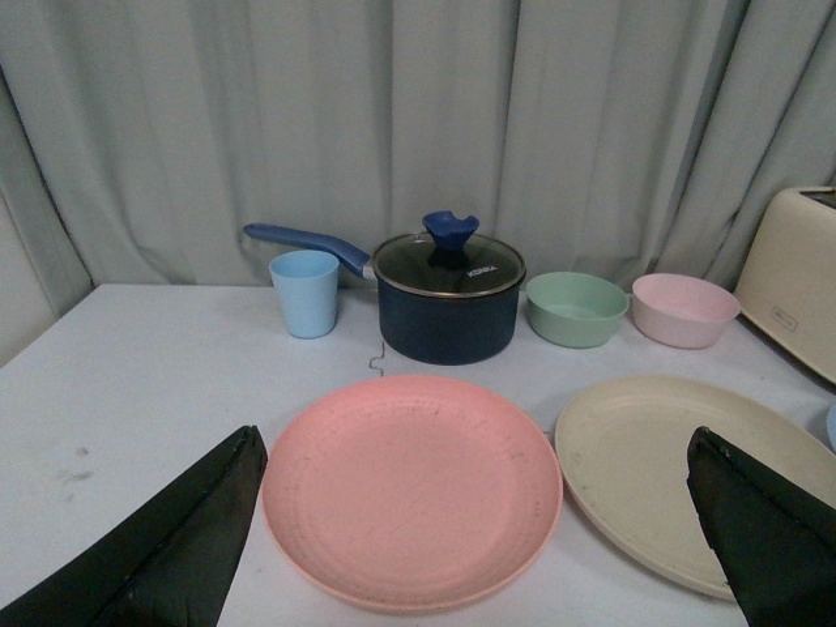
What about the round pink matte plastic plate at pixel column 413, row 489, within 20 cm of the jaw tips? nope
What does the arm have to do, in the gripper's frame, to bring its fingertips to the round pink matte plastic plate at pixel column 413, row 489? 1.2 cm to the left; 25.9 cm down; 21.9 cm forward
